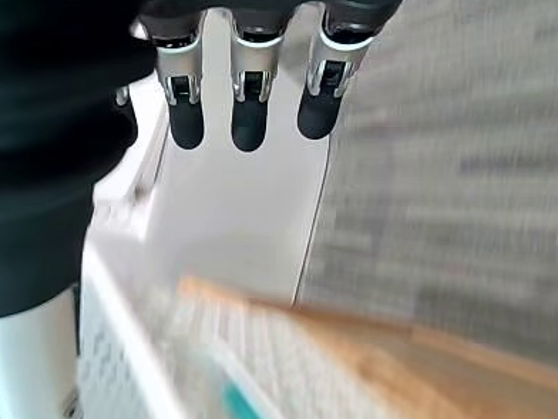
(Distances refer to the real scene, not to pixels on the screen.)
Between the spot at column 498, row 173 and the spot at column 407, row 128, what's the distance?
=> 177mm
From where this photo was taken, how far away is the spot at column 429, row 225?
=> 741mm
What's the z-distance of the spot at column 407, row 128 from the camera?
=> 819mm
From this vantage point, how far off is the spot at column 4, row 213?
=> 55mm
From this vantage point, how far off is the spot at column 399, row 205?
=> 786mm
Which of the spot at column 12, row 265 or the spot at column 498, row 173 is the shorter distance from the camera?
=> the spot at column 12, row 265
